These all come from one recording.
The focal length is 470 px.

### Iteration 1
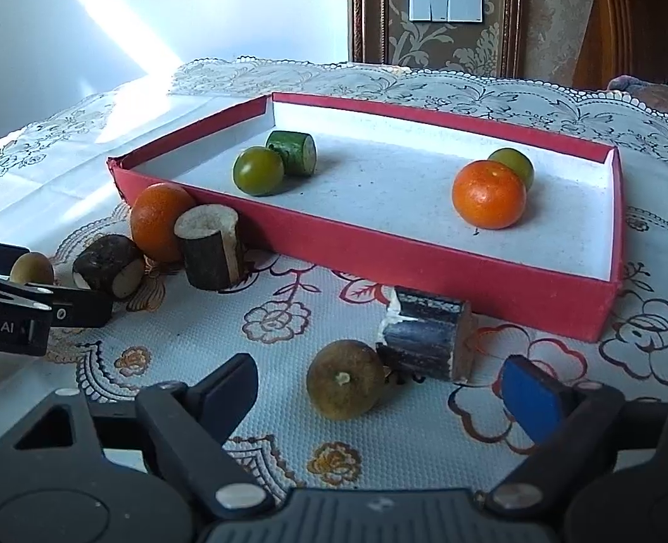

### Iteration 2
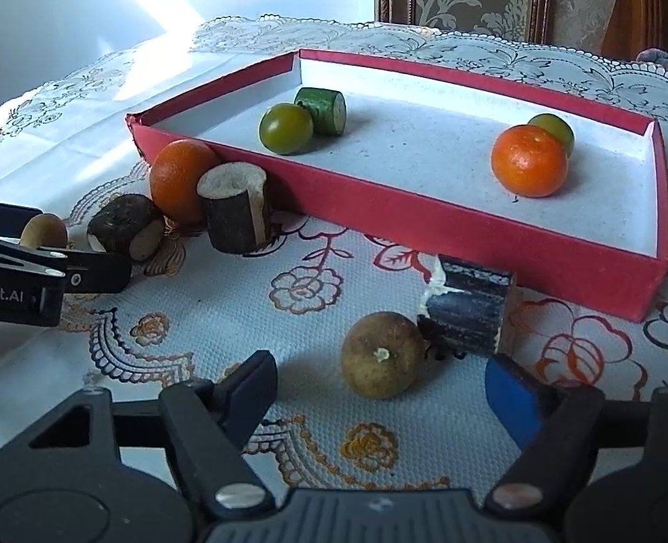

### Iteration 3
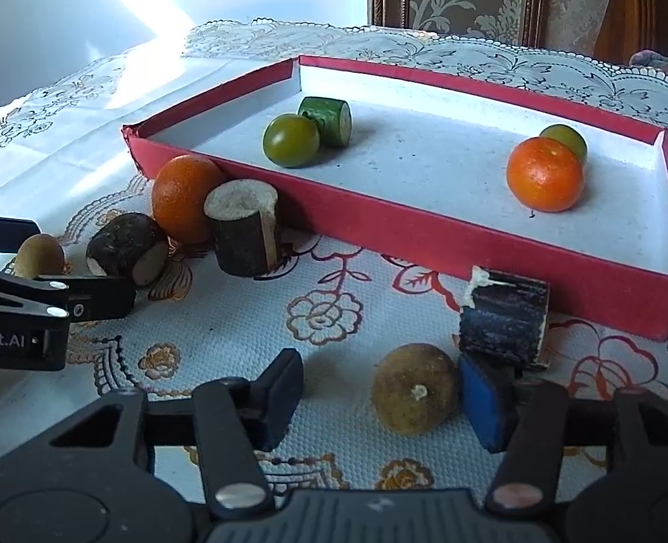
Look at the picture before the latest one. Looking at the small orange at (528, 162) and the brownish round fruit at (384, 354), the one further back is the small orange.
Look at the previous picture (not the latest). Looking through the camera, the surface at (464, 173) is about 270mm away.
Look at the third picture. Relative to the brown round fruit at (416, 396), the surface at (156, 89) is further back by 310mm.
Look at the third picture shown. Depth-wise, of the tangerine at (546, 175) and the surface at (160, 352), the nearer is the surface at (160, 352).
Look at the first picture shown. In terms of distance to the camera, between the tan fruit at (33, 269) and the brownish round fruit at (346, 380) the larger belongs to the tan fruit.
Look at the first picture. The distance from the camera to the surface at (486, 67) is 964mm.
